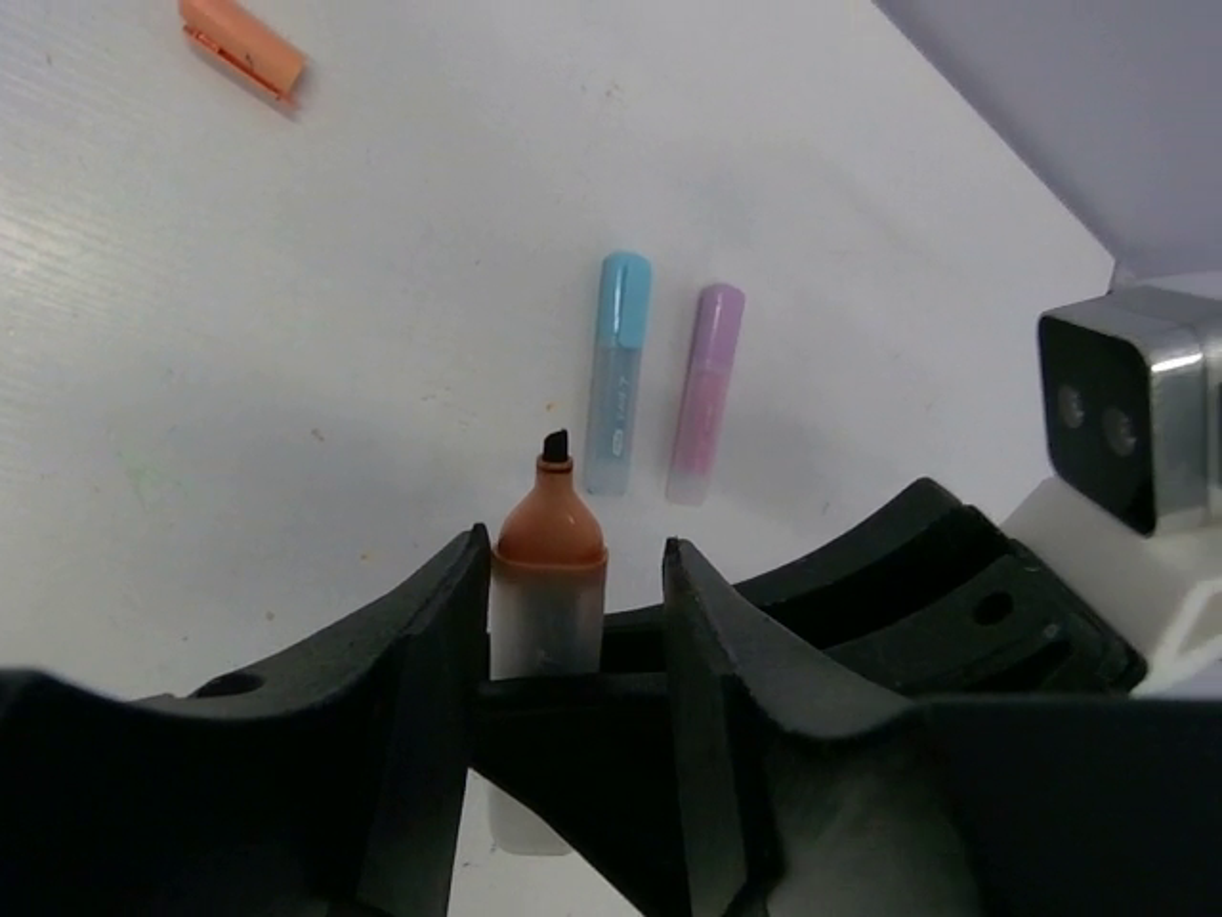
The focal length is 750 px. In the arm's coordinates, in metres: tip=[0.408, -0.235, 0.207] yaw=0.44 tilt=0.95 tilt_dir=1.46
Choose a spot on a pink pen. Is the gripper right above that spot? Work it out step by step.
Pink pen: at (718, 314)
Going straight down, the gripper lands at: (578, 552)
Gap right in the image ≈ 0.196 m
Gap up in the image ≈ 0.067 m
Image right, in the arm's axes = (cos(yaw), sin(yaw)) = (cos(0.44), sin(0.44)) = (0.905, 0.426)
Image up, in the arm's axes = (-sin(yaw), cos(yaw)) = (-0.426, 0.905)
Move = gap right · image right + gap up · image up = 0.196 · (0.905, 0.426) + 0.067 · (-0.426, 0.905) = (0.149, 0.144) m
New position = tip + move = (0.408, -0.235) + (0.149, 0.144) = (0.557, -0.091) m
Length of the move = √(0.149² + 0.144²) = 0.207 m
Lined up (within 0.02 m)? 0.207 ≥ 0.02, so no
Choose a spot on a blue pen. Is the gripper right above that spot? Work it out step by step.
Blue pen: at (625, 285)
Going straight down, the gripper lands at: (578, 552)
Gap right in the image ≈ 0.138 m
Gap up in the image ≈ 0.078 m
Image right, in the arm's axes = (cos(yaw), sin(yaw)) = (cos(0.44), sin(0.44)) = (0.905, 0.426)
Image up, in the arm's axes = (-sin(yaw), cos(yaw)) = (-0.426, 0.905)
Move = gap right · image right + gap up · image up = 0.138 · (0.905, 0.426) + 0.078 · (-0.426, 0.905) = (0.092, 0.129) m
New position = tip + move = (0.408, -0.235) + (0.092, 0.129) = (0.500, -0.106) m
Length of the move = √(0.092² + 0.129²) = 0.158 m
Lined up (within 0.02 m)? 0.158 ≥ 0.02, so no
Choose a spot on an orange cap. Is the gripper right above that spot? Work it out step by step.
Orange cap: at (218, 27)
Going straight down, the gripper lands at: (578, 552)
Gap right in the image ≈ -0.034 m
Gap up in the image ≈ 0.151 m
Image right, in the arm's axes = (cos(yaw), sin(yaw)) = (cos(0.44), sin(0.44)) = (0.905, 0.426)
Image up, in the arm's axes = (-sin(yaw), cos(yaw)) = (-0.426, 0.905)
Move = gap right · image right + gap up · image up = -0.034 · (0.905, 0.426) + 0.151 · (-0.426, 0.905) = (-0.095, 0.122) m
New position = tip + move = (0.408, -0.235) + (-0.095, 0.122) = (0.313, -0.113) m
Length of the move = √((-0.095)² + 0.122²) = 0.155 m
Lined up (within 0.02 m)? 0.155 ≥ 0.02, so no
